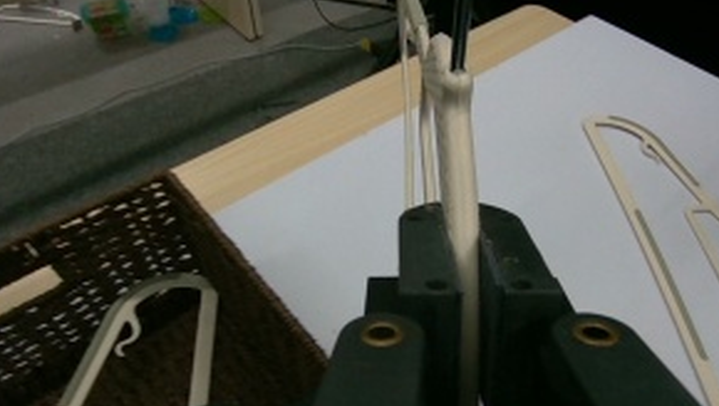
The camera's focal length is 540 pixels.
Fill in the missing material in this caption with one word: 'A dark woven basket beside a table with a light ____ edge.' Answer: Wooden
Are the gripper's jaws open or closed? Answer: Closed
What's the range from the camera to the point near <135, 236>? Answer: 0.375 m
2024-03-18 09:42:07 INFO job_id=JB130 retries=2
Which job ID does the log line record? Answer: JB130
In this image, which is closer: the point at <308, 246> or the point at <365, 68>? Answer: the point at <308, 246>
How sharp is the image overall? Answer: It is somewhat soft and grainy, with fine details blurred.
